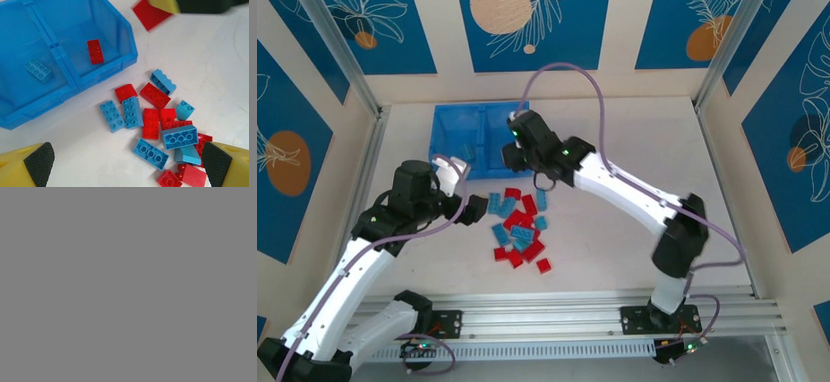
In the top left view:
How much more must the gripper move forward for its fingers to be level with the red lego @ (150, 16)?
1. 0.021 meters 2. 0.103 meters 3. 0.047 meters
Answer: 2. 0.103 meters
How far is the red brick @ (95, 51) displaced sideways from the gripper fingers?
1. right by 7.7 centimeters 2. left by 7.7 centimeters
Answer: 2. left by 7.7 centimeters
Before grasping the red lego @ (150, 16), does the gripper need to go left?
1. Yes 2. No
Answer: 2. No
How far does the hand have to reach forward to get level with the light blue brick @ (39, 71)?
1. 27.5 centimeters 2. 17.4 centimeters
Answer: 1. 27.5 centimeters
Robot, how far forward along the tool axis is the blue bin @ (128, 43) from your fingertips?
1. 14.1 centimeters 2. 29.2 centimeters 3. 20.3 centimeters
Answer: 2. 29.2 centimeters
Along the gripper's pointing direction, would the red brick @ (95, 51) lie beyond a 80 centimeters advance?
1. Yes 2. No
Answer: 2. No
